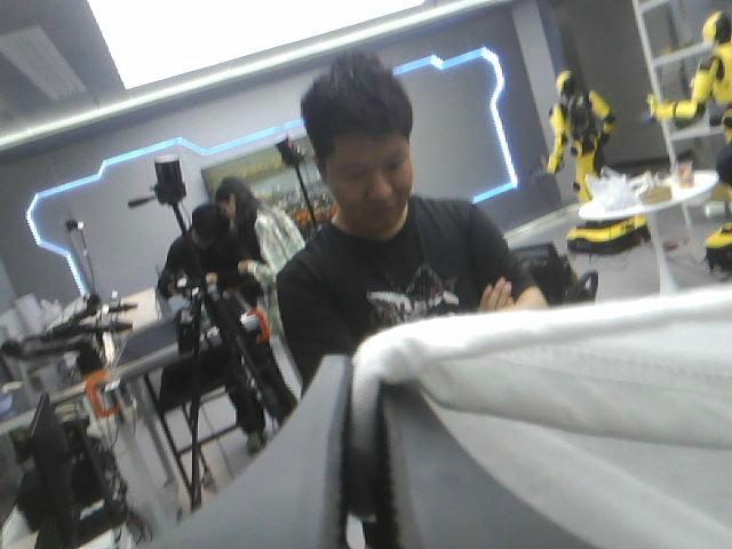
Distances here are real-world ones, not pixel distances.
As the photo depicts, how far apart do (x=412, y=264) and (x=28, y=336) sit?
84.26 inches

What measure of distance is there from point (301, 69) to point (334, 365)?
16.058 feet

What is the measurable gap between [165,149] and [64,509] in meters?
3.302

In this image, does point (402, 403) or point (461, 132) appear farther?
point (461, 132)

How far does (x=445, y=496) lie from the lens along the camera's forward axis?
0.226 ft

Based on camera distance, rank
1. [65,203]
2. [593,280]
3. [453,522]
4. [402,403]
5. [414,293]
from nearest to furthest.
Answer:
[453,522] < [402,403] < [414,293] < [593,280] < [65,203]

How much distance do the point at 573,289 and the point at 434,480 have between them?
9.883 ft

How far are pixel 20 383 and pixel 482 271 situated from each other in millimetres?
2574

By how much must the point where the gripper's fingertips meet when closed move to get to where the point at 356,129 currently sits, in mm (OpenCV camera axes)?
(-8, -194, 663)

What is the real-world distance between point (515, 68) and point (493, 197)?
1186 mm

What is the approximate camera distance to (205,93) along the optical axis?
4623 millimetres

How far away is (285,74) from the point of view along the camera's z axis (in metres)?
4.722

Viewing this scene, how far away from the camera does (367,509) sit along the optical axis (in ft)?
0.343

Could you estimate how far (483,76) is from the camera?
5.137 meters

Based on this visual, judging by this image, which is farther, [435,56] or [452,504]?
[435,56]

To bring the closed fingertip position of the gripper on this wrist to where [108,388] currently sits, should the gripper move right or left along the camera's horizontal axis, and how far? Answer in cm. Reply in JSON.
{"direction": "left", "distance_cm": 98.8}

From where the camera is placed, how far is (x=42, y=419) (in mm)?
1881

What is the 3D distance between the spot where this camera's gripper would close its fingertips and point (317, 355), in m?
0.800

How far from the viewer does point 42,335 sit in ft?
7.964

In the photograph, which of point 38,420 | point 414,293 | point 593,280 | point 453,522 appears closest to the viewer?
point 453,522

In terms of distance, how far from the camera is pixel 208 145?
183.81 inches

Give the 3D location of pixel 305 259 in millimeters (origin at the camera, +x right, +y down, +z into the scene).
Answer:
(-93, 21, 951)

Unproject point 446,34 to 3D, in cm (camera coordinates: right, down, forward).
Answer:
(75.9, -188.3, 504.6)

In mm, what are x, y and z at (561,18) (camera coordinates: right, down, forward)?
(1738, -1985, 4964)

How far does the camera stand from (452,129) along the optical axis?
5145mm

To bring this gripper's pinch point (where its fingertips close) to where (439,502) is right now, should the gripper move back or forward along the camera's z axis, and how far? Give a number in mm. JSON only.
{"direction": "back", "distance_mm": 52}

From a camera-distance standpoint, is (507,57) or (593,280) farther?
(507,57)
